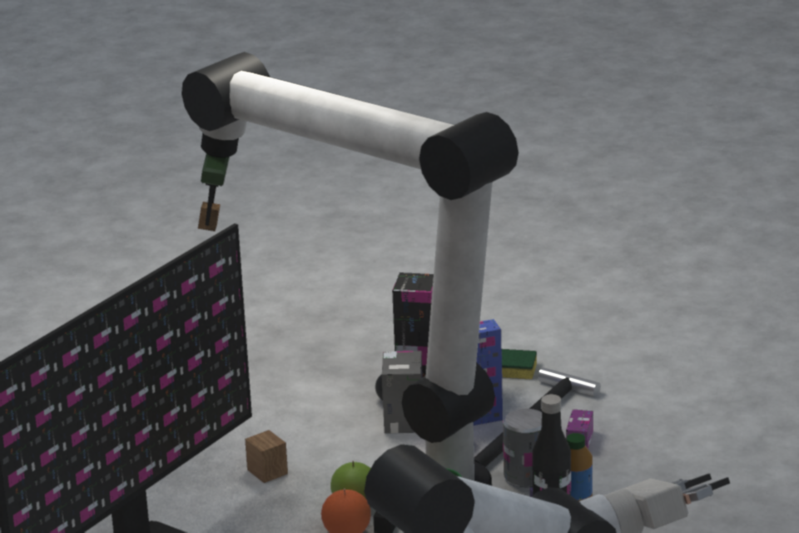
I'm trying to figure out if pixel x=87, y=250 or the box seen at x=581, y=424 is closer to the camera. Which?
box seen at x=581, y=424
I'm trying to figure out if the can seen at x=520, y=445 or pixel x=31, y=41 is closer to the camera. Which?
can seen at x=520, y=445
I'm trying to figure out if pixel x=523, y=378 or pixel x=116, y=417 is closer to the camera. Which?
pixel x=116, y=417
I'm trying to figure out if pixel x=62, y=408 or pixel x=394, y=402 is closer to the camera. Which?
pixel x=62, y=408
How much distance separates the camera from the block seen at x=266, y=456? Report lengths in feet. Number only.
12.7
